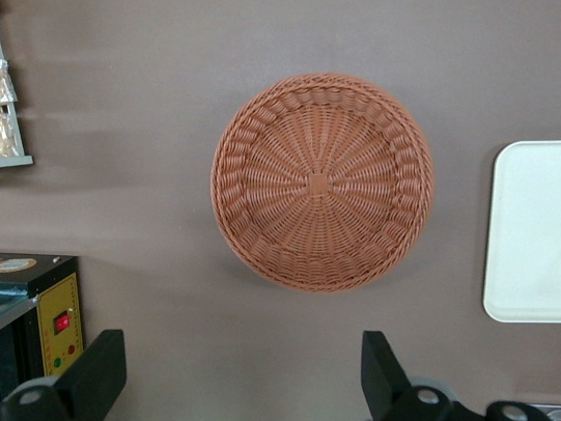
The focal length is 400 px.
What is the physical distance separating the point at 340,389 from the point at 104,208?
1.560 feet

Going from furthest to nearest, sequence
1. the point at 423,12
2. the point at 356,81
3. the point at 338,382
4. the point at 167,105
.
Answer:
the point at 338,382, the point at 167,105, the point at 423,12, the point at 356,81

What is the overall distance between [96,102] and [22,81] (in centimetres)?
11.9

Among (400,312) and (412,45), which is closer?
(412,45)

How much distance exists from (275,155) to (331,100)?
10.8 centimetres

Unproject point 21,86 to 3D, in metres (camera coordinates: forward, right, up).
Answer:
(0.596, -0.390, 0.186)

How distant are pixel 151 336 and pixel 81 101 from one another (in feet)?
1.271

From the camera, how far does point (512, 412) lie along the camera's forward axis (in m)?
0.096

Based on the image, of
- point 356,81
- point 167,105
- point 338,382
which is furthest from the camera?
point 338,382

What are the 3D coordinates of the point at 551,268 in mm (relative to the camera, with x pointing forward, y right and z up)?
(587, 394, -84)

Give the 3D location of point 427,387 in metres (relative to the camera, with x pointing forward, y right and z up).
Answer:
(0.109, 0.040, -0.048)

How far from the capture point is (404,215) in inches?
21.62

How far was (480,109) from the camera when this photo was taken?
553mm

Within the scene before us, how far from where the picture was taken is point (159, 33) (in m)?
0.566

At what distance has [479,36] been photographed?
1.754 feet

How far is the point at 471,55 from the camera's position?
54.0 centimetres

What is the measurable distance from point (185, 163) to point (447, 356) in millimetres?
502

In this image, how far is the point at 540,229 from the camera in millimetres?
577

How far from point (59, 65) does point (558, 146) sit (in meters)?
0.720

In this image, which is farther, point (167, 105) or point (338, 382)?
point (338, 382)

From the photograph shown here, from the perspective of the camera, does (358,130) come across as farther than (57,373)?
No

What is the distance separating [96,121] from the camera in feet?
1.962

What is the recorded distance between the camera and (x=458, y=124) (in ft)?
1.834
